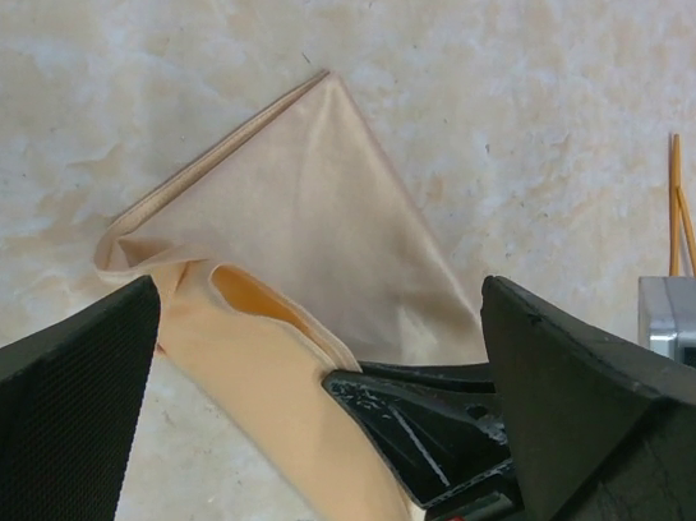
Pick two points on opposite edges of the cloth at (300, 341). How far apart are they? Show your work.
Real size ≈ 17.6 cm
Edge pixels: (217, 403), (435, 242)
Apparent size = √((435 - 217)² + (403 - 242)²) = 271 px
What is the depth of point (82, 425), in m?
0.10
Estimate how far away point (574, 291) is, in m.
0.46
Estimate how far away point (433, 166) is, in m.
0.38
